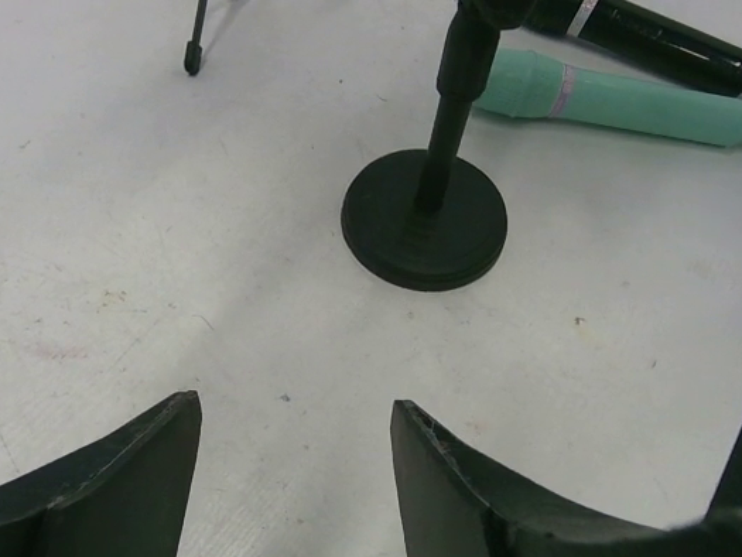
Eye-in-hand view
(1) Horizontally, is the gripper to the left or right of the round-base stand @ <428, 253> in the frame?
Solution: left
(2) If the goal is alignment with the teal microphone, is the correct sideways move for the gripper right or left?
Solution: right
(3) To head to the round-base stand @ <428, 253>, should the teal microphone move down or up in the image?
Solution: down
